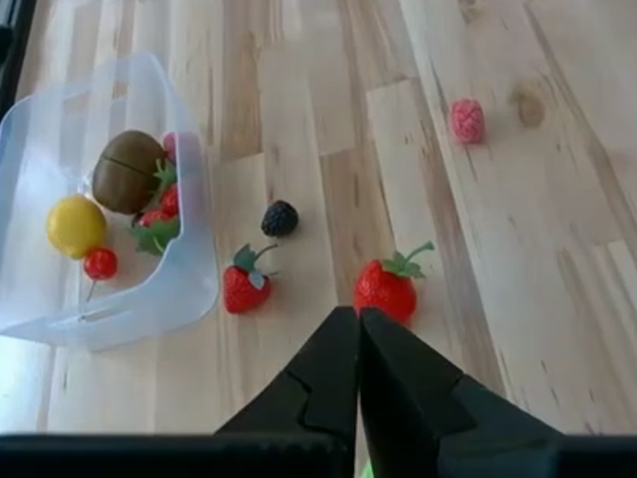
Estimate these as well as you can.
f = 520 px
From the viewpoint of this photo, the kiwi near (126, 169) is 39.2cm away.
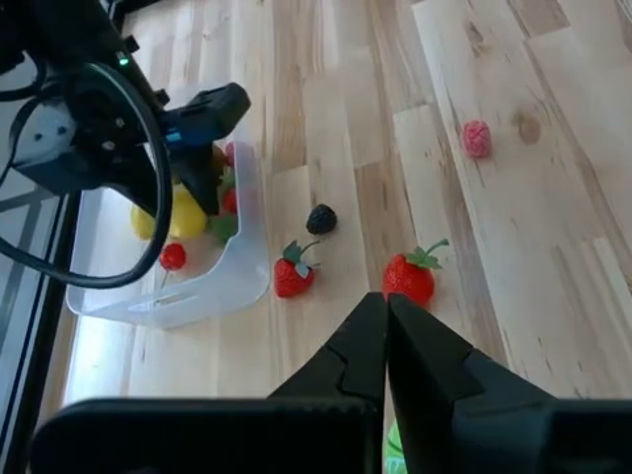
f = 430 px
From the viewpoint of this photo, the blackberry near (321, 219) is 35.3cm away.
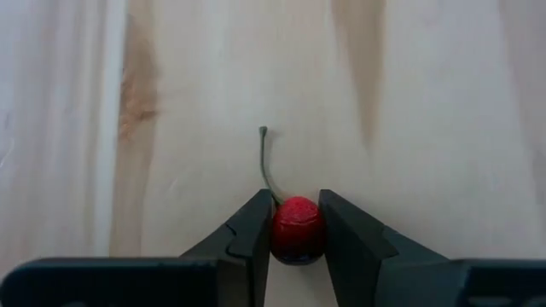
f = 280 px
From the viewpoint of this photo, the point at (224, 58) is 12.3cm away.
